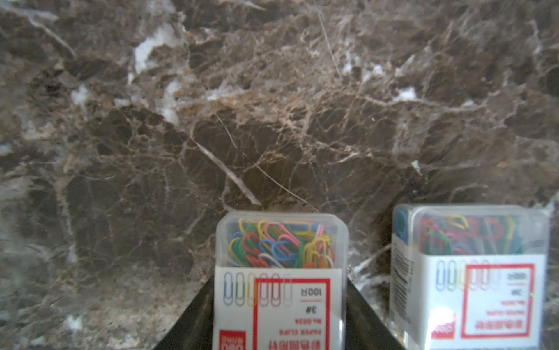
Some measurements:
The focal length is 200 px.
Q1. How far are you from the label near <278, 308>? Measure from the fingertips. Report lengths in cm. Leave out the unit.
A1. 2.3

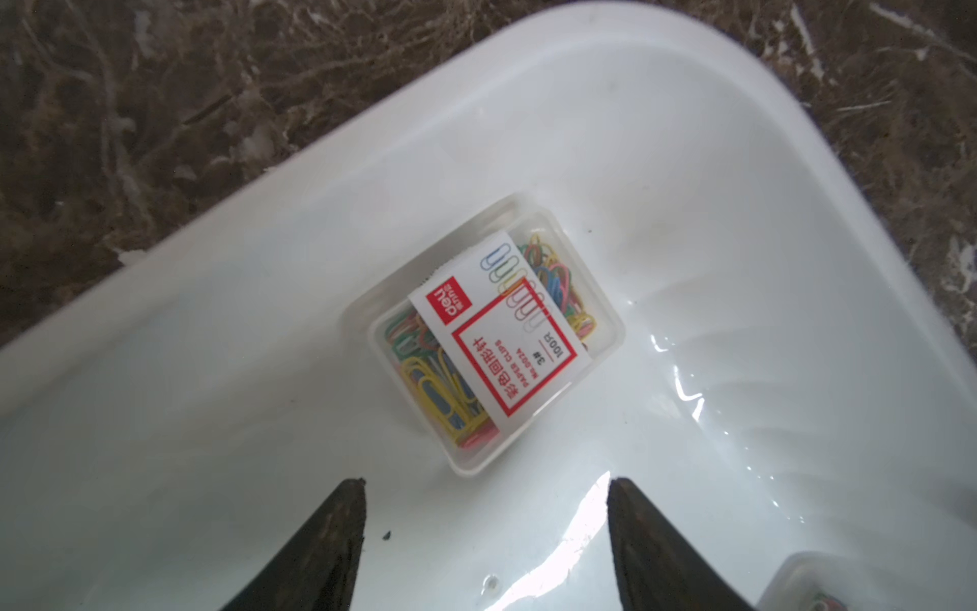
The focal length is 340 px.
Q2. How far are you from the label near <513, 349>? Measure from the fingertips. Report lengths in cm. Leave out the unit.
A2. 4.0

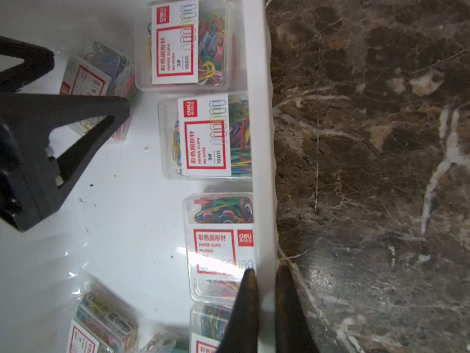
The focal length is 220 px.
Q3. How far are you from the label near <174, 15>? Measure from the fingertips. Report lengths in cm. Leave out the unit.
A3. 14.9

